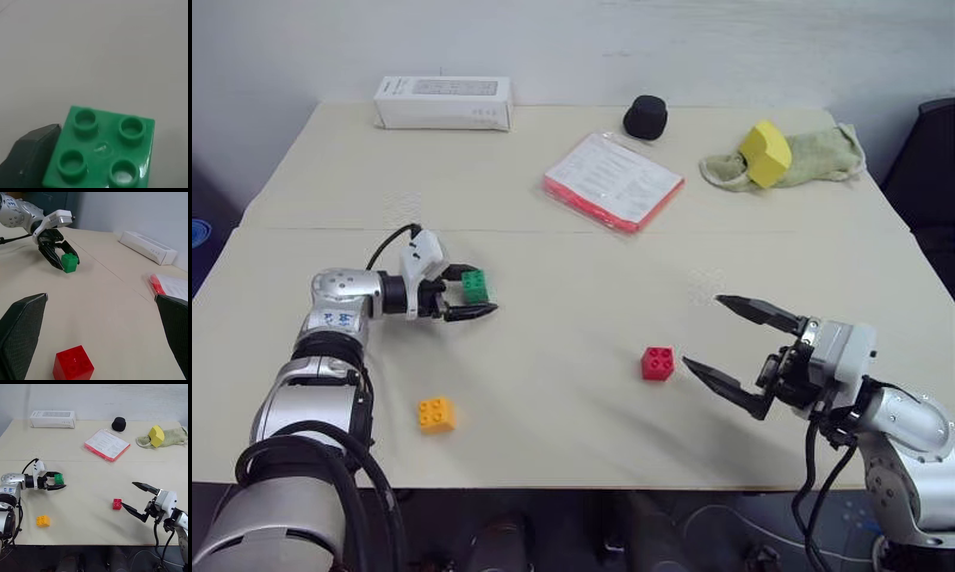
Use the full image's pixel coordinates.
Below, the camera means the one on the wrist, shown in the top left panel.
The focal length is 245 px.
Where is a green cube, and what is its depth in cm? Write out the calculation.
Pixel: (103, 164)
Edge pixels: (54, 149), (147, 185)
Size in pixels = sqrt((147 - 54)**2 + (185 - 149)**2) = 100 px
Real size ~ 3.2 cm
Depth = focal length * real size / size in pixels = 245 * 3.2 / 100 = 7.8 cm
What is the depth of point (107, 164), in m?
0.08
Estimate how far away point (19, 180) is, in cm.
6.1
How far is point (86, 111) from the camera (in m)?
0.09
